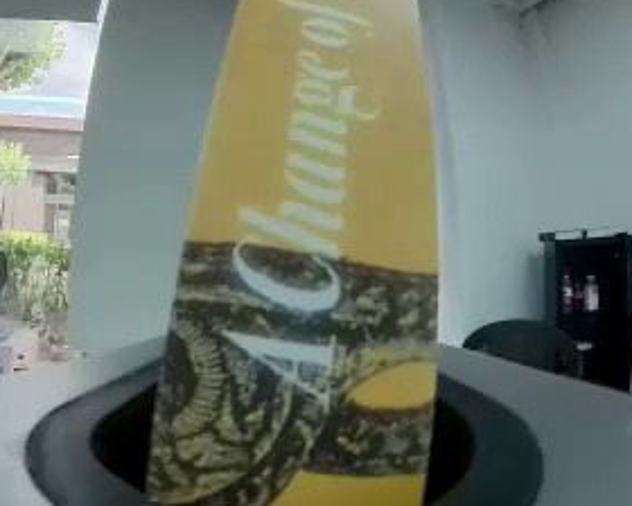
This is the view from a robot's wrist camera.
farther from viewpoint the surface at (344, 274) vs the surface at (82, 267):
the surface at (82, 267)
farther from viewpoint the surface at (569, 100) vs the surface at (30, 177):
the surface at (569, 100)
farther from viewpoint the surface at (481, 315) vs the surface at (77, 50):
the surface at (481, 315)
